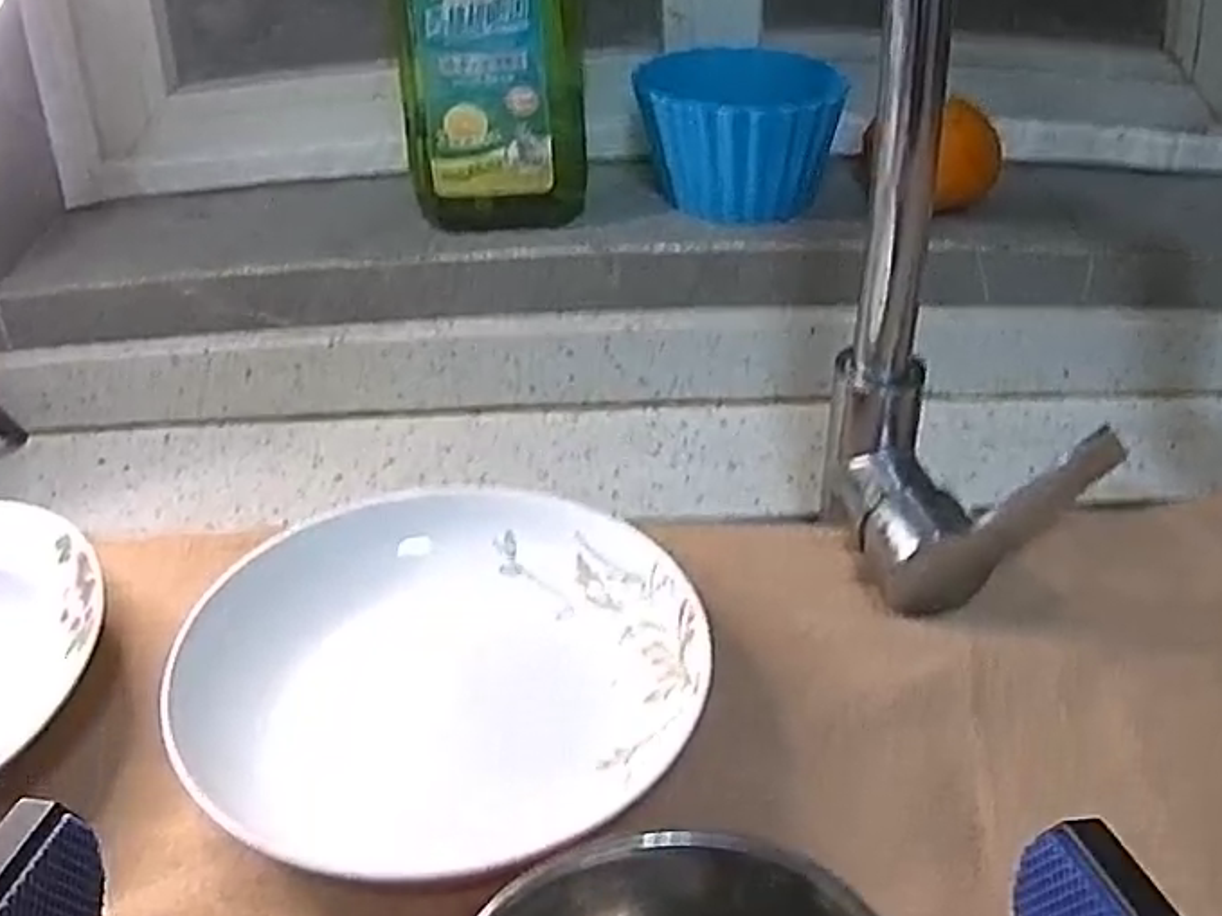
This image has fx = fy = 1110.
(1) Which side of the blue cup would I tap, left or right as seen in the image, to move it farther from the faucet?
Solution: Right
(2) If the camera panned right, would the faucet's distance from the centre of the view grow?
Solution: No
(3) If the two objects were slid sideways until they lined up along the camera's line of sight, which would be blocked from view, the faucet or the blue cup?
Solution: The blue cup
